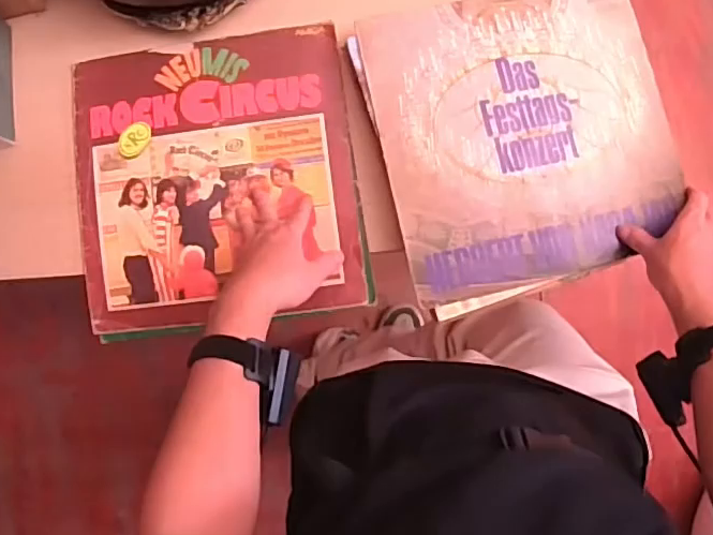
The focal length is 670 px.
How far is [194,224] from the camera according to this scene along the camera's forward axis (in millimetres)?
702

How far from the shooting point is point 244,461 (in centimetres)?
46.6

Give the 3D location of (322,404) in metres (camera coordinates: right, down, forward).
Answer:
(-0.033, 0.129, 0.616)

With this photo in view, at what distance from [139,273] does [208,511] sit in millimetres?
354

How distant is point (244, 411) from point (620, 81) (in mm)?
516

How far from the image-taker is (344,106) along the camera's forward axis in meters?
0.706

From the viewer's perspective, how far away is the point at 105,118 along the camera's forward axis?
2.301 ft

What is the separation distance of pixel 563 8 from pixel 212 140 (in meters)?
0.414

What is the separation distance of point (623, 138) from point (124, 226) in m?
0.555

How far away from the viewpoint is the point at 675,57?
1478 mm

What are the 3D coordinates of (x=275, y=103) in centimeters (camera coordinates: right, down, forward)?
(-8.9, -17.8, 70.5)

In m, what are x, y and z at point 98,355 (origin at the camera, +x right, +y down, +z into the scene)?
(-0.602, 0.213, 1.458)

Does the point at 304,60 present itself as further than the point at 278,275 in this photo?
Yes

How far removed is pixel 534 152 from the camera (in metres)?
0.665

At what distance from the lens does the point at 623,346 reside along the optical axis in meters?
1.438

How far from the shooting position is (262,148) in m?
0.703

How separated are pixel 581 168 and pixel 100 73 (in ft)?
1.803

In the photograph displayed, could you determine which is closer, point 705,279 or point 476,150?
point 705,279

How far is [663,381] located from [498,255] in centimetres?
21.6

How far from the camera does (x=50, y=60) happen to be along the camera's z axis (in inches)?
27.66
